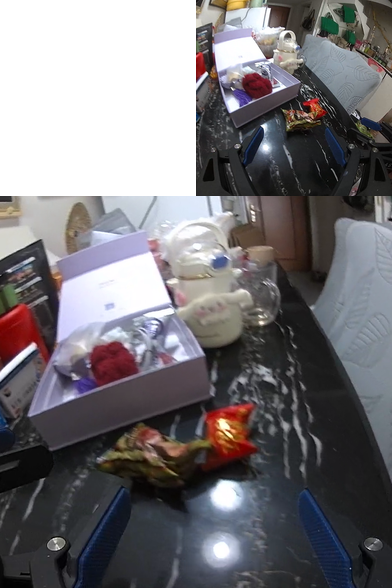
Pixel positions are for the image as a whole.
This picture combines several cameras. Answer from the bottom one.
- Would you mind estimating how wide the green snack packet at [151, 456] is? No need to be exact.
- About 4 centimeters
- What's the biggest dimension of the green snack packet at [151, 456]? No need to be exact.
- About 8 centimeters
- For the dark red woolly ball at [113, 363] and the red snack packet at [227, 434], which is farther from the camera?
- The dark red woolly ball
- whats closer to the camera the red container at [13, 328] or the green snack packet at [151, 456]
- The green snack packet
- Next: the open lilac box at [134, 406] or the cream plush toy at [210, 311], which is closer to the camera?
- The open lilac box
